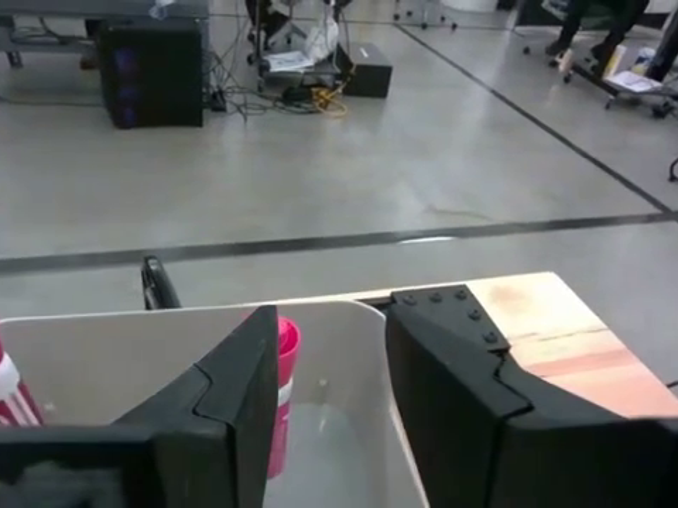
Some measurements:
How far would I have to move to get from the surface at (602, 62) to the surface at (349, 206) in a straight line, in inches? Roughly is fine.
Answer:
That's roughly 116 in.
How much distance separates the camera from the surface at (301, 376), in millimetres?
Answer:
It's 249 mm away.
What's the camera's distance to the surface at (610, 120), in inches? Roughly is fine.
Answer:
About 130 in from the camera.
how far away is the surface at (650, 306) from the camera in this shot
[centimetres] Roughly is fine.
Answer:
About 181 cm.
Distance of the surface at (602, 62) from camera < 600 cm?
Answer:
yes
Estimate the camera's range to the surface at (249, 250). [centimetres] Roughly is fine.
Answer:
About 170 cm from the camera.
